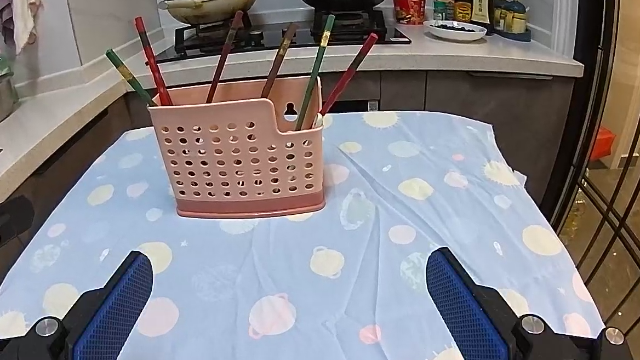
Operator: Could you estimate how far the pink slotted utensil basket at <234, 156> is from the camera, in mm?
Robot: It's about 355 mm away.
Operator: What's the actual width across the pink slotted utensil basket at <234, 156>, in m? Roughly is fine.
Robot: Close to 0.18 m.
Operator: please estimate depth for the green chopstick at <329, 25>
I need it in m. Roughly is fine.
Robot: It's about 0.36 m away.
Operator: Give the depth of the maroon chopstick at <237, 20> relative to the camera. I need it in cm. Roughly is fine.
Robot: 34 cm or so.
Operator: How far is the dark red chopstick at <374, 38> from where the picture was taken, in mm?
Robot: Its depth is about 288 mm.
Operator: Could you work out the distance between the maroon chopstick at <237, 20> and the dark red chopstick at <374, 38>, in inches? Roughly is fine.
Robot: ~6 in
